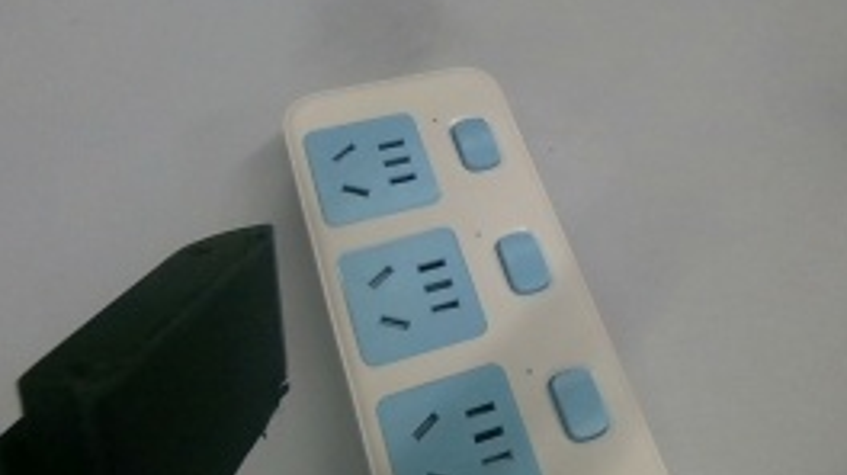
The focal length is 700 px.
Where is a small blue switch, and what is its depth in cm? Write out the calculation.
Position in the image: (575, 396)
Opposite edges: (566, 370), (592, 439)
Size in the image = sqrt((592 - 566)^2 + (439 - 370)^2) = 74 px
Actual size: about 1.9 cm
Depth = focal length * actual size / size in the image = 700 * 1.9 / 74 = 18.0 cm
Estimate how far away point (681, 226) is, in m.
0.248
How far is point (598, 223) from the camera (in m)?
0.244
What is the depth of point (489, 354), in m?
0.186
